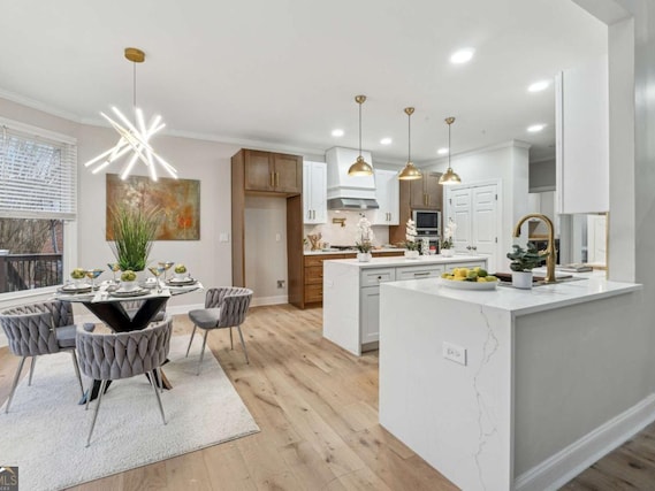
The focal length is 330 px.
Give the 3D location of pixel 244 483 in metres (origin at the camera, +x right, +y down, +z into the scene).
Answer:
(-0.41, 1.17, 1.59)

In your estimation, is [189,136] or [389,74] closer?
[389,74]

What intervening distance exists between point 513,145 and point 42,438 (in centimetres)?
678

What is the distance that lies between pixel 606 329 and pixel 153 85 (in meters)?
4.21

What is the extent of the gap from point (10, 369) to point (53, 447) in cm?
167

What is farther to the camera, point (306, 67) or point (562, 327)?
point (306, 67)

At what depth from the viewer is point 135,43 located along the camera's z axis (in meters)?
2.56

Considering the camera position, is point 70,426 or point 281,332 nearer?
point 70,426

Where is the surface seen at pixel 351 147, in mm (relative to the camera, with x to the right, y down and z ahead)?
(422, -1756, 5893)

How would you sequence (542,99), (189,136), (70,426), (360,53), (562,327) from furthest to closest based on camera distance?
(189,136), (542,99), (360,53), (70,426), (562,327)

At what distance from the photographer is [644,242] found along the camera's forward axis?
2234mm

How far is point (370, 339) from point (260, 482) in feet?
6.29

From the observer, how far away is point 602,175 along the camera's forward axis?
7.66 feet

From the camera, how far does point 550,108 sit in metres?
4.21

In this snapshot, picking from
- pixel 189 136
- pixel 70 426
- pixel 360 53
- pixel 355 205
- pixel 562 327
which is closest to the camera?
pixel 562 327

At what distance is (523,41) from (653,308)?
7.21ft

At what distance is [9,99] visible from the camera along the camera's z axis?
3371 mm

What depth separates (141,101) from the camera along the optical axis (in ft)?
12.1

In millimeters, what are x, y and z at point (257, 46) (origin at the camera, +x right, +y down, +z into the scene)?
(-583, -1639, 2667)

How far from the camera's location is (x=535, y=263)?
1865 mm

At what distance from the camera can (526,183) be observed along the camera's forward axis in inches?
233

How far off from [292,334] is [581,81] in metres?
3.54

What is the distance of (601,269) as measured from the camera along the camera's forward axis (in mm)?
3023
